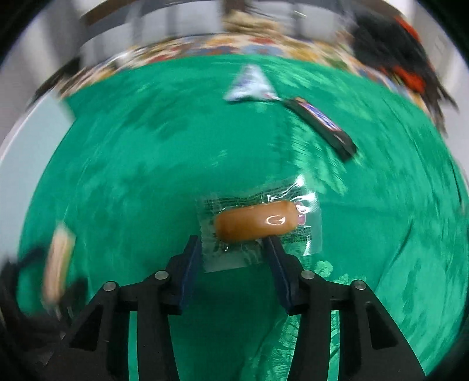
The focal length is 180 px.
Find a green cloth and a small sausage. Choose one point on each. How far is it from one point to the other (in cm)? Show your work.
Green cloth: pixel (155, 139), depth: about 18.8 cm
Small sausage: pixel (277, 217), depth: about 11.2 cm
Difference in the image plane: about 14.1 cm
Depth difference = 18.8 - 11.2 = 7.6 cm
Straight-line distance = sqrt(difference in the image plane^2 + depth difference^2) = sqrt(14.1^2 + 7.6^2) = 16.0 cm
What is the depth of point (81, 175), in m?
0.17
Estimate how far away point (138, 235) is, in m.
0.14
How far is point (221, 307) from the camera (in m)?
0.11
